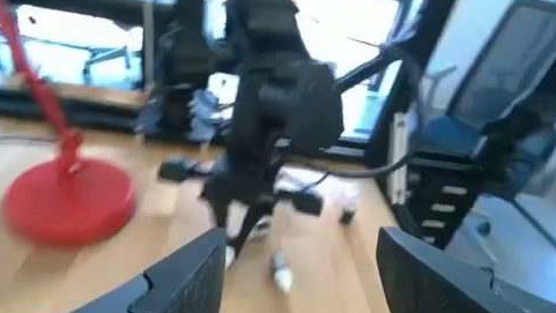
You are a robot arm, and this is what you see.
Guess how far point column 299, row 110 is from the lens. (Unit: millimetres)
About 325 millimetres.
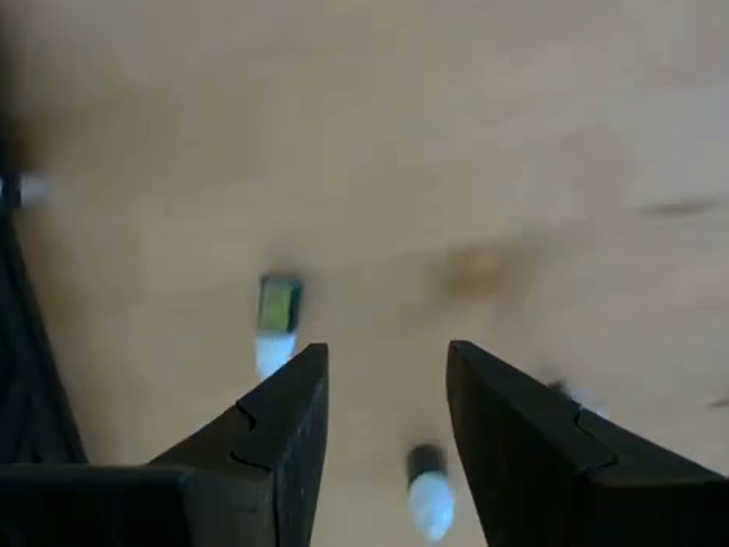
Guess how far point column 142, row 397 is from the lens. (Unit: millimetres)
About 233 millimetres.
